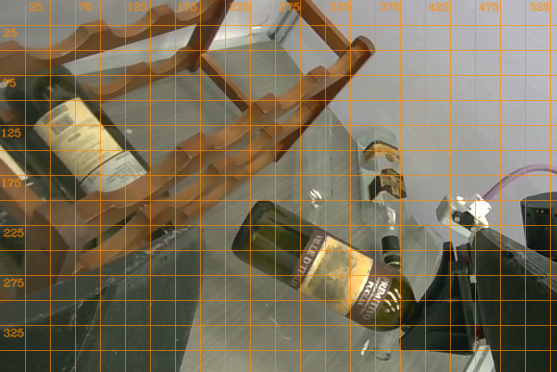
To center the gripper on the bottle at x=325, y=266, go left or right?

Pretty sure it's left.

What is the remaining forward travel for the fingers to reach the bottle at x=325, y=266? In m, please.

0.144 meters ahead.

